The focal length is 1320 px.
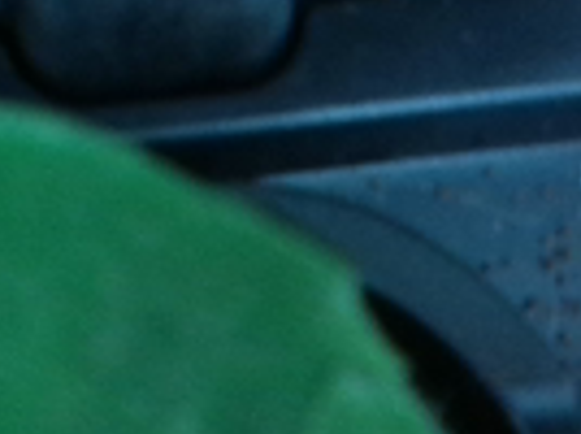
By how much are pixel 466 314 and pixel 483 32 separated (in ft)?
0.075

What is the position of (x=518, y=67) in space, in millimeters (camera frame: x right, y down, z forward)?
(18, -12, 106)

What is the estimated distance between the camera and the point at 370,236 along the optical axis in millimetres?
103

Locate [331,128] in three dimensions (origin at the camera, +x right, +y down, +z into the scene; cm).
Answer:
(0.3, -0.7, 10.5)

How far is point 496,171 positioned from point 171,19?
1.24 inches

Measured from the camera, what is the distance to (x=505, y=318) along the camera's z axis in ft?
0.336

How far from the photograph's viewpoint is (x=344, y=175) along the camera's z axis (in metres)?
0.112

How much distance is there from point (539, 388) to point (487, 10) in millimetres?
30

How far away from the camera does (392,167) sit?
11.2 centimetres

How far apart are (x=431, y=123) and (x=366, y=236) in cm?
1.2

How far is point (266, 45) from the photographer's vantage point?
103 millimetres

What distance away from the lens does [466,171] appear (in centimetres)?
11.3

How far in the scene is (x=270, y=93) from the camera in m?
0.103

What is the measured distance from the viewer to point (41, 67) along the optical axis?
0.333 feet

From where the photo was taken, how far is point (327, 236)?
0.335 ft

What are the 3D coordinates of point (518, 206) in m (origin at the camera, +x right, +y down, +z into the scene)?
(0.019, -0.001, 0.113)
